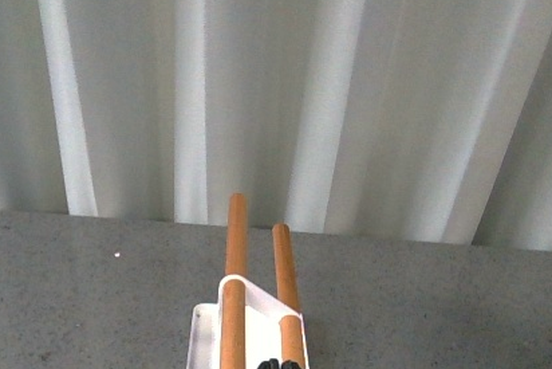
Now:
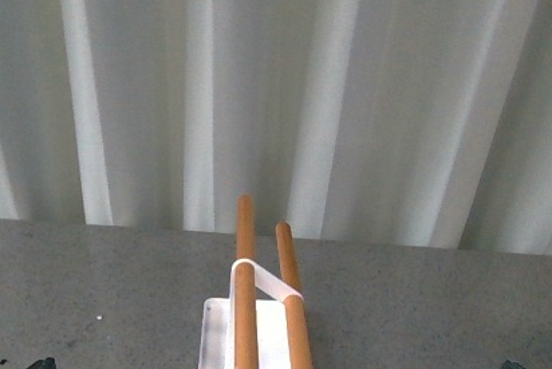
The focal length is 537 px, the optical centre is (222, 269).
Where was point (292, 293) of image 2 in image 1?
[289, 312]
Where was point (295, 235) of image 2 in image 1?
[295, 233]
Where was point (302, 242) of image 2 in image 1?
[303, 236]
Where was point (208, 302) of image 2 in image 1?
[197, 308]
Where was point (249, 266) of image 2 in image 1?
[240, 284]
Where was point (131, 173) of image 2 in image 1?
[117, 161]
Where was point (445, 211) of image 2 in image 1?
[459, 204]
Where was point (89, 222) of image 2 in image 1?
[71, 212]
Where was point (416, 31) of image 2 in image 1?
[434, 4]
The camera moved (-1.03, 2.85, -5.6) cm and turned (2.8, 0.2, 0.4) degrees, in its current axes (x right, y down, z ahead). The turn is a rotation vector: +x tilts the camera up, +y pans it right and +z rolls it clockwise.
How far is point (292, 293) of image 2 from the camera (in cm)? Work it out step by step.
Match in image 1: (289, 312)
Lens distortion: small
With the camera's turn undone = (289, 312) rotated by (-2.8, -0.2, -0.4) degrees = (288, 338)
Disparity in y = 338 - 293 = 45 px
Pixels from centre = 338 - 269 = 69 px
Depth = (focal length * move down - pixels from centre * move ahead) / disparity = (537 * 2.85 - 69 * (-5.6)) / 45 = (1530.45 - (-386.4)) / 45 = 1916.85 / 45 = 42.6 cm
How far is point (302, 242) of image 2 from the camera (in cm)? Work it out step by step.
Match in image 1: (303, 236)
Lens distortion: small
With the camera's turn undone = (303, 236) rotated by (-2.8, -0.2, -0.4) degrees = (301, 262)
Disparity in y = 262 - 242 = 20 px
Pixels from centre = 262 - 269 = -7 px
Depth = (focal length * move down - pixels from centre * move ahead) / disparity = (537 * 2.85 - (-7) * (-5.6)) / 20 = (1530.45 - 39.2) / 20 = 1491.25 / 20 = 74.6 cm
